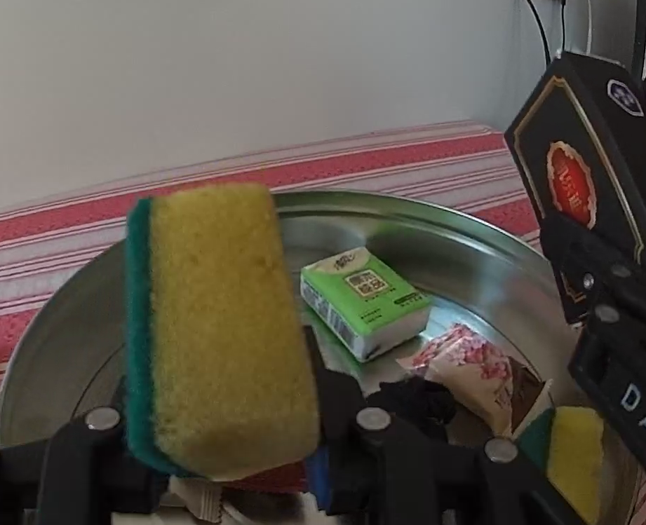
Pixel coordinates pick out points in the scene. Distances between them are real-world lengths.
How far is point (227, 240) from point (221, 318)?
1.5cm

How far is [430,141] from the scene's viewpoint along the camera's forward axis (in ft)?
1.807

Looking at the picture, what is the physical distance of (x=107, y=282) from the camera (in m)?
0.197

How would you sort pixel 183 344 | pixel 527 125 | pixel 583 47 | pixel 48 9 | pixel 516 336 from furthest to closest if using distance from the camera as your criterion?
1. pixel 583 47
2. pixel 48 9
3. pixel 516 336
4. pixel 527 125
5. pixel 183 344

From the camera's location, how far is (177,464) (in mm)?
62

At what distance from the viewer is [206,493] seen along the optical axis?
151 millimetres

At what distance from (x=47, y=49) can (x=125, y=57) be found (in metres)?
0.084

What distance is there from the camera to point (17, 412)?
124 millimetres

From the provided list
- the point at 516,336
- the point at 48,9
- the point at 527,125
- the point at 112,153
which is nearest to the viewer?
the point at 527,125

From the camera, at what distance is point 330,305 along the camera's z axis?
0.240 metres

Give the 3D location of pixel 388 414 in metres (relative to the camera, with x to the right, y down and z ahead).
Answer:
(0.014, 0.032, 0.085)

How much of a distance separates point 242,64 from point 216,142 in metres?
0.096

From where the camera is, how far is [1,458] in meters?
0.061

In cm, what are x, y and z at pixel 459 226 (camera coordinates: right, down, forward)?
(8.4, -2.1, 25.3)

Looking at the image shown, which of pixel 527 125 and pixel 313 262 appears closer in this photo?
pixel 527 125

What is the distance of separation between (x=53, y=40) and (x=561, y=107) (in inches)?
16.88

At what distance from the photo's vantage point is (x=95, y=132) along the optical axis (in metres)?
0.394

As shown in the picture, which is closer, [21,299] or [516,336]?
[516,336]

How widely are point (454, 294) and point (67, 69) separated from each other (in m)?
0.406

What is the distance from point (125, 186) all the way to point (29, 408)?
1.103 feet

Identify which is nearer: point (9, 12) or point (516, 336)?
point (516, 336)

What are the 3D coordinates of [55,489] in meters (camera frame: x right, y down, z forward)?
(-0.041, 0.038, 0.053)

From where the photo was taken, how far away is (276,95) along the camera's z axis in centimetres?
47.4
